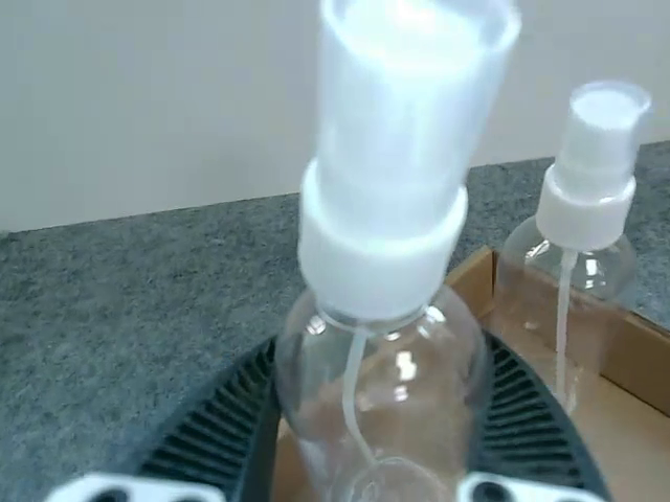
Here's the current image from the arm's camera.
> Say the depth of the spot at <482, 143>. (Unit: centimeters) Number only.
31.5
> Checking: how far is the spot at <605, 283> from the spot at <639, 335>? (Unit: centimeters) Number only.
6.1
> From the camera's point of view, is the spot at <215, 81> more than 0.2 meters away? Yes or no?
yes
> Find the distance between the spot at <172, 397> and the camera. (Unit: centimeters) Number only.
23.6
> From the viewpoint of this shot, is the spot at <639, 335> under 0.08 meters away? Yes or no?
no
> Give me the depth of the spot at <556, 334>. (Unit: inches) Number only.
6.3
